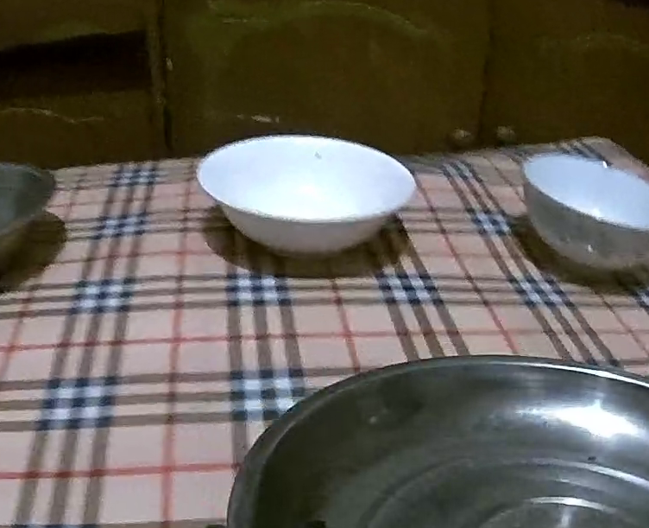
**Question:** Which is closer to where the photo was taken from, point x=361, y=46 or point x=271, y=302? Format: JSON
**Answer:** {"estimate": "point x=271, y=302"}

**Question:** So how far away from us is point x=119, y=152 in this picture? I need it in cm. Format: JSON
**Answer:** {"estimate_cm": 75.6}

**Question:** quick q: point x=421, y=229 under 30 centimeters from the cam? Format: JSON
**Answer:** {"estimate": false}

**Question:** Camera-to-point x=9, y=47 range? I need it in cm. Format: JSON
**Answer:** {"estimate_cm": 64.9}

**Question:** What distance is point x=191, y=314 from the camera at? I need it in cm. Format: JSON
**Answer:** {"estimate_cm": 38.7}

**Question:** distance from point x=421, y=229 to point x=361, y=46? I need it in cm. Format: JSON
**Answer:** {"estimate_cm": 31.5}

